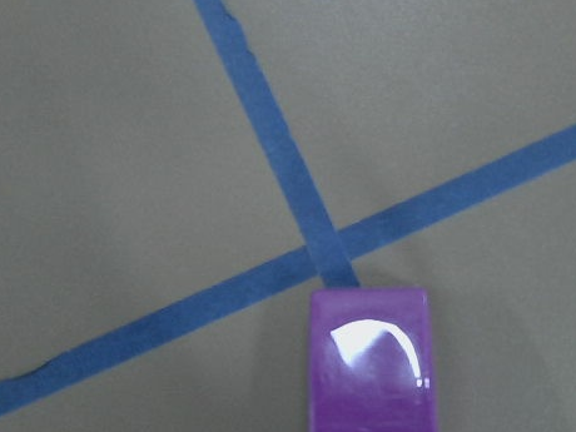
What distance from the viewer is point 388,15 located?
18.3 cm

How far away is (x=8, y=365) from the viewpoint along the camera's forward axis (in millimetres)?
182

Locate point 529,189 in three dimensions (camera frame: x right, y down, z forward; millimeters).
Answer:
(74, -8, 173)

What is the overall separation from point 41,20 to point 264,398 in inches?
5.41

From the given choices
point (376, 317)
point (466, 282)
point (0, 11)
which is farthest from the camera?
point (0, 11)

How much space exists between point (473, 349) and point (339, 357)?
48 millimetres

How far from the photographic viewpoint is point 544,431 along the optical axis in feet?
0.54

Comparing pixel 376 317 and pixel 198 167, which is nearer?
pixel 376 317

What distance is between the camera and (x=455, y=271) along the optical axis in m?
0.17

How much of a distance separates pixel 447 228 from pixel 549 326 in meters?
0.04

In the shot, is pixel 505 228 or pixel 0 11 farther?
pixel 0 11

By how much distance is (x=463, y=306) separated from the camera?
0.17 metres

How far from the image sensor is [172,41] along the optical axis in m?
0.19

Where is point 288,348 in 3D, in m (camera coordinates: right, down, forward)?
(0.000, 0.040, 0.175)

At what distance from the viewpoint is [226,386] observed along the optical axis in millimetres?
175

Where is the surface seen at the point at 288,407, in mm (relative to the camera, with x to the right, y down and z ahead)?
(0, 57, 173)

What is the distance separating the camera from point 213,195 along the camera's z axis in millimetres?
182

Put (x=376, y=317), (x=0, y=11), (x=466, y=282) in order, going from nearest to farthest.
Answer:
(x=376, y=317)
(x=466, y=282)
(x=0, y=11)

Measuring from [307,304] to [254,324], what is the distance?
0.02m

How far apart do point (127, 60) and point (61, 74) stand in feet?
0.07

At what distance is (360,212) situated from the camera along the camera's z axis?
177 mm

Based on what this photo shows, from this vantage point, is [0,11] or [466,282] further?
[0,11]
